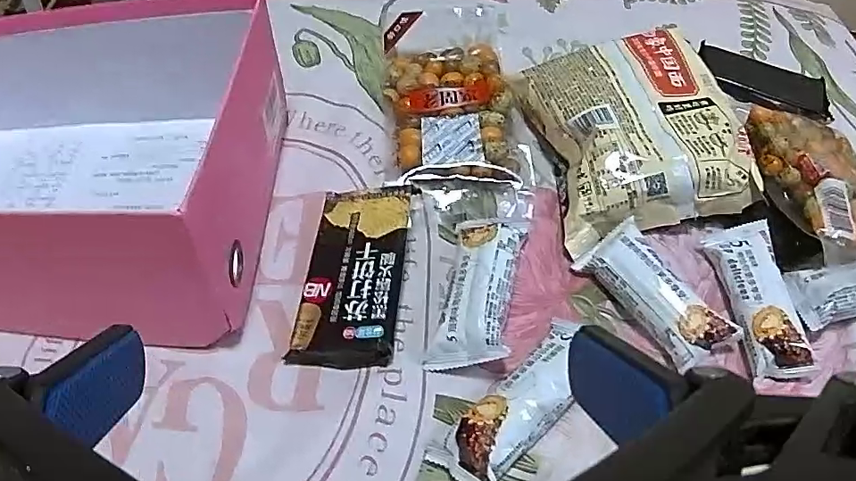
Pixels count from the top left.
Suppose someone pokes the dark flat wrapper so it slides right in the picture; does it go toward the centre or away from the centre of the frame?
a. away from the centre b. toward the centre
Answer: a
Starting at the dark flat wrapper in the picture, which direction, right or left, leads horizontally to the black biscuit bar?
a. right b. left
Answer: b
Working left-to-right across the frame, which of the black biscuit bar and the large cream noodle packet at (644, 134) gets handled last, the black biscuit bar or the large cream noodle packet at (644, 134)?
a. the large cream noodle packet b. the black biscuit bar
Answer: a
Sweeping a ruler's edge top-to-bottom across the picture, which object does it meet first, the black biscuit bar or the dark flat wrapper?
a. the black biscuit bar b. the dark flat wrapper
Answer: b
